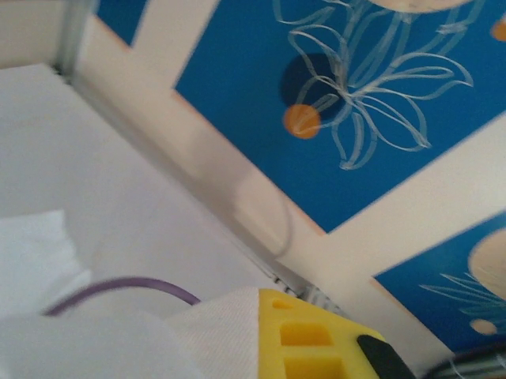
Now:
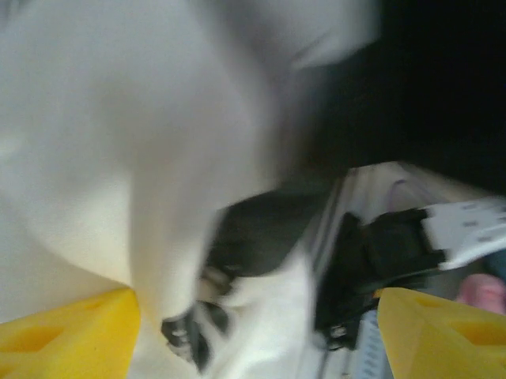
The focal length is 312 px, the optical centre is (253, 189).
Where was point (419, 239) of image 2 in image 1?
out of view
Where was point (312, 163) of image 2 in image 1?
moved
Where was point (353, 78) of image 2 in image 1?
out of view
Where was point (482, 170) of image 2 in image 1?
moved
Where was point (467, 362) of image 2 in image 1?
on the gripper
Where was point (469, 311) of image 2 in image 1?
on the gripper
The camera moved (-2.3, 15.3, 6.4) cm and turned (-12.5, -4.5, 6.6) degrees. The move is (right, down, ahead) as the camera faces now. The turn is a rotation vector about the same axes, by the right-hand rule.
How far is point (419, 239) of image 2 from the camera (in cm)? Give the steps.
In image 1: out of view, so can't triangulate
Depth by eye ≈ 32.3 cm
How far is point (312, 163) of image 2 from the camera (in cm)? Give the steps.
In image 1: it moved, so can't triangulate
Depth by eye ≈ 6.7 cm
